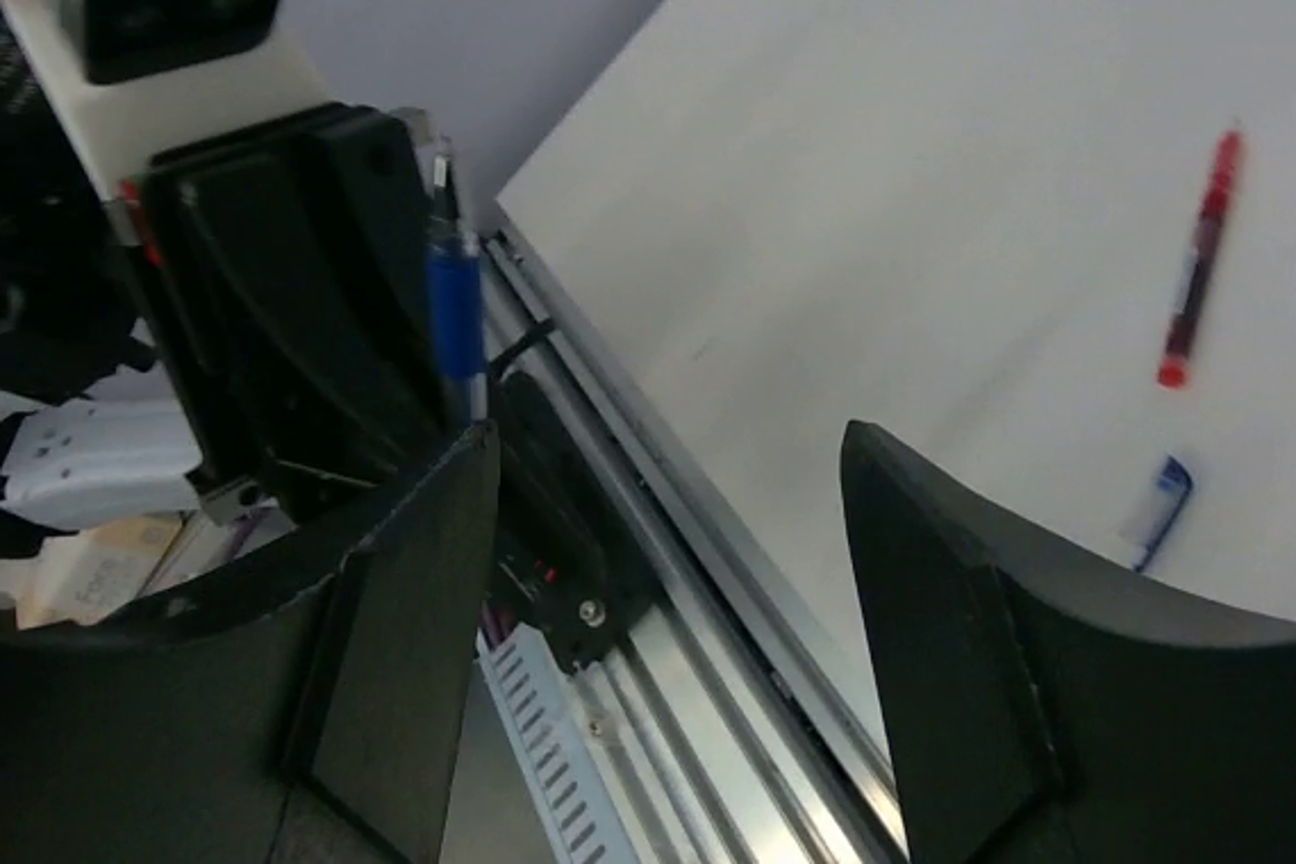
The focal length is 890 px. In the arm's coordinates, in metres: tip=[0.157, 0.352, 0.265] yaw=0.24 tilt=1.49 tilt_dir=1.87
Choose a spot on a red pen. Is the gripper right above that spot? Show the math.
Red pen: pixel (1228, 153)
Where the gripper would land: (1095, 700)
Offset right in the image ≈ 0.111 m
Offset up in the image ≈ 0.199 m
Image right, in the arm's axes = (cos(yaw), sin(yaw)) = (cos(0.24), sin(0.24)) = (0.971, 0.238)
Image up, in the arm's axes = (-sin(yaw), cos(yaw)) = (-0.238, 0.971)
Move = offset right × image right + offset up × image up = 0.111 × (0.971, 0.238) + 0.199 × (-0.238, 0.971) = (0.060, 0.220) m
Goal = tip + move = (0.157, 0.352) + (0.060, 0.220) = (0.217, 0.572) m
Distance to move = √(0.060² + 0.220²) = 0.228 m
Lined up (within 0.02 m)? 0.228 ≥ 0.02, so no
